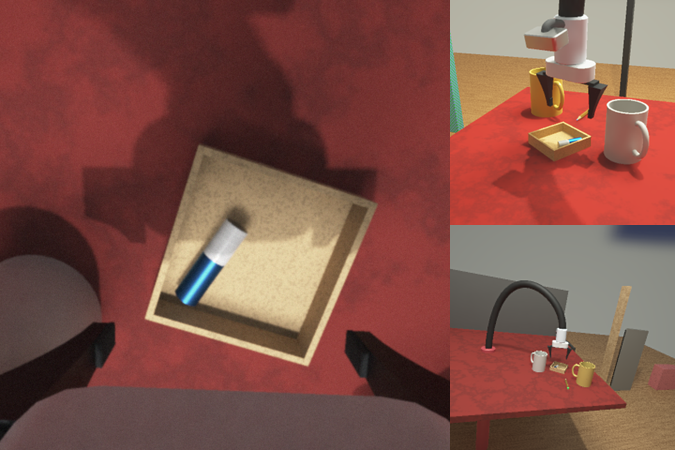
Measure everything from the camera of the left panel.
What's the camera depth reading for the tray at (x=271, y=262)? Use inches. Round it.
9 in
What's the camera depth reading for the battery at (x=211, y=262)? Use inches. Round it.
8 in
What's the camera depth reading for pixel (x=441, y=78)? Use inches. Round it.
8 in
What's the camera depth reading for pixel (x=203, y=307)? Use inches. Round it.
9 in
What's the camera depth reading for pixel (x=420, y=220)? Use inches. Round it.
9 in
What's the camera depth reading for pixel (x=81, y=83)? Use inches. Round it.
8 in
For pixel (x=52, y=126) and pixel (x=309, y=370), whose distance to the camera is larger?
pixel (x=309, y=370)
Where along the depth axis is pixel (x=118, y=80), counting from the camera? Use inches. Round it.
8 in
